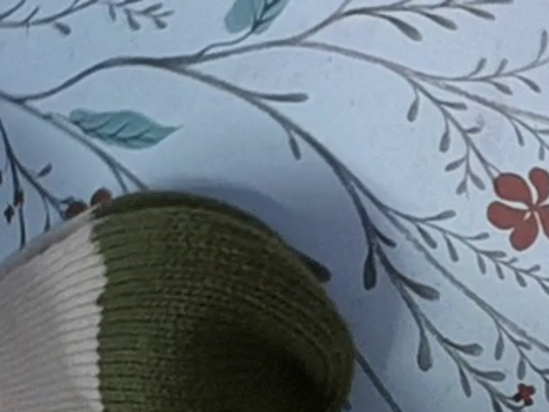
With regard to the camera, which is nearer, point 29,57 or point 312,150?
point 312,150

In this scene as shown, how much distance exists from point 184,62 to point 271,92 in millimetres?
21

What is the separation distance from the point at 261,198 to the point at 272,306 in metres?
0.029

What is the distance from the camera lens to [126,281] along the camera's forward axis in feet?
0.270

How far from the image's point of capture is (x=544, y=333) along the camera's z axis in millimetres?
89

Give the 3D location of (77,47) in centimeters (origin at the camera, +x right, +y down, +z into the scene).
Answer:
(-4.7, -3.8, 12.5)

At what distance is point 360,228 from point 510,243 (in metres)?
0.027

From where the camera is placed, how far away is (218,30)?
0.369 feet

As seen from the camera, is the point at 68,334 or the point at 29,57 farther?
the point at 29,57

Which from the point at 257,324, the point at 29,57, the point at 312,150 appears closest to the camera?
the point at 257,324

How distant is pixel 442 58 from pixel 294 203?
1.50 inches

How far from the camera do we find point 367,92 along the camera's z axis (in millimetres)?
102

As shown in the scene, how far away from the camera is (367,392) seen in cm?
9.9

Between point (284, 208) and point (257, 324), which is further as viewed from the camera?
point (284, 208)

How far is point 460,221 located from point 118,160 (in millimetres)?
71

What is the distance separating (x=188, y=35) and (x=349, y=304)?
64 mm

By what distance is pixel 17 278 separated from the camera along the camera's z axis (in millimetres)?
109

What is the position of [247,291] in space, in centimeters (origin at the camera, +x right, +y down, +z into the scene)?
(-0.4, 1.3, 8.3)

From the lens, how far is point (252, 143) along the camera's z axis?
109 mm

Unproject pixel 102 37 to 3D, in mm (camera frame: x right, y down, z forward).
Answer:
(-40, -39, 123)

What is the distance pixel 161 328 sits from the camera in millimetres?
78

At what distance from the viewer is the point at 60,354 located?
0.337 ft

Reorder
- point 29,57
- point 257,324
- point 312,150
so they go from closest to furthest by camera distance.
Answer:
1. point 257,324
2. point 312,150
3. point 29,57
